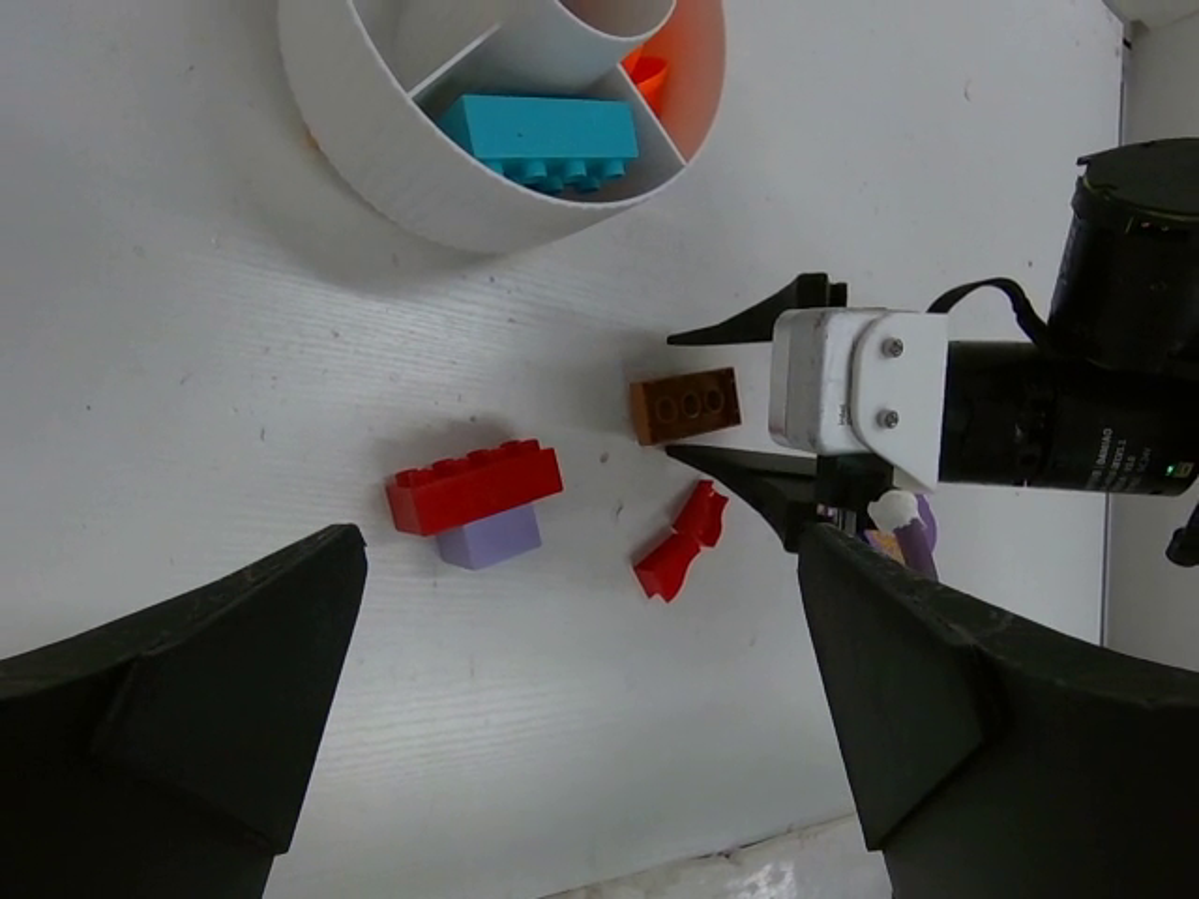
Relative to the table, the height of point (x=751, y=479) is 2.8 inches.
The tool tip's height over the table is 6.6 inches.
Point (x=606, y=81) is 3.5 inches above the table.
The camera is 11.6 inches above the table.
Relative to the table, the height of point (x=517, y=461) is 1.2 inches.
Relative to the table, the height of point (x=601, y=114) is 3.6 inches.
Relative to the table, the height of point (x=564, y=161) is 3.5 inches.
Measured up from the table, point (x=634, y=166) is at 3.3 inches.
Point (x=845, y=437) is 6.1 inches above the table.
